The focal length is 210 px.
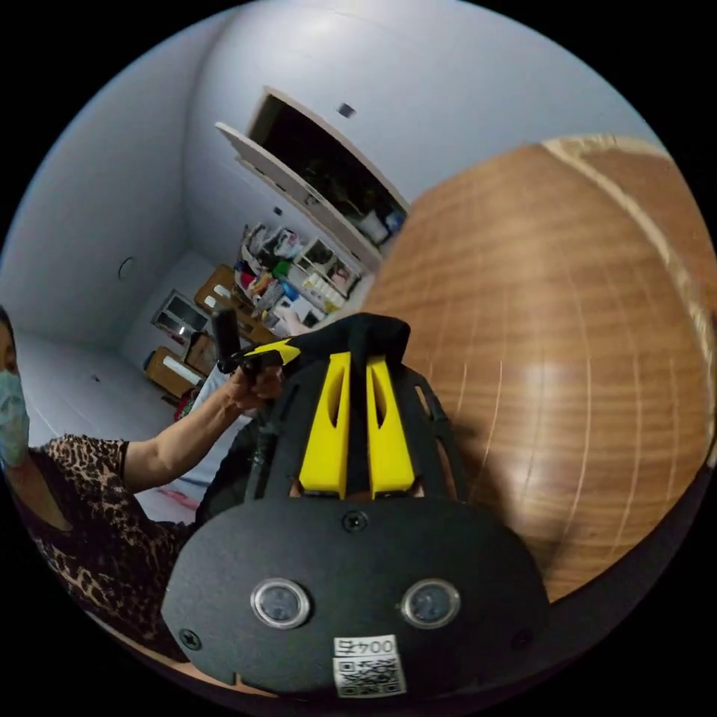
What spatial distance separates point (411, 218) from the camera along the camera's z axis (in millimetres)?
915

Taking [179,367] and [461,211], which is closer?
[461,211]

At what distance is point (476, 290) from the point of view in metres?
0.396

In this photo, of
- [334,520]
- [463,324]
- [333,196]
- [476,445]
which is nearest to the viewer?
[334,520]

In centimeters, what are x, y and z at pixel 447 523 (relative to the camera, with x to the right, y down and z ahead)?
(2.3, 4.2, 4.3)

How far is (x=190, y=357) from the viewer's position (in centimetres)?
358.7

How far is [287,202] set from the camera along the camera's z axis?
2068mm

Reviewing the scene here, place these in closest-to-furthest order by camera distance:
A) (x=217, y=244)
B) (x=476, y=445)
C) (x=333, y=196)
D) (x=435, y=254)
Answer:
(x=476, y=445) < (x=435, y=254) < (x=333, y=196) < (x=217, y=244)

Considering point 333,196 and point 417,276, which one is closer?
point 417,276

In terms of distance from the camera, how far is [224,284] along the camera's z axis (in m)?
3.879

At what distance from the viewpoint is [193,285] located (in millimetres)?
3864

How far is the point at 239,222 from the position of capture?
2.628 metres

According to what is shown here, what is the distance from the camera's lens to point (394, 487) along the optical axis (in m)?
0.061

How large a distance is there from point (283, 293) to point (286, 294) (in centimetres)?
5.4

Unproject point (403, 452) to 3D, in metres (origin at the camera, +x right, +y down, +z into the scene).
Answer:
(0.015, 0.031, 0.069)

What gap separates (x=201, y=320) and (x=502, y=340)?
5470mm

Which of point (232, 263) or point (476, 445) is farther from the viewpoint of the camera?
point (232, 263)

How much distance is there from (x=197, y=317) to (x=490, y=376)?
18.100ft

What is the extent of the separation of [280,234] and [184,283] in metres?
3.447

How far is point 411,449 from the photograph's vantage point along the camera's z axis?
70 millimetres

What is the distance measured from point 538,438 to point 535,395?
2.37 inches

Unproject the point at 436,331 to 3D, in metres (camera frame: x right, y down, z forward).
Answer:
(0.158, -0.068, 0.424)

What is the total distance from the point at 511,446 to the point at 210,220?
187.54 inches
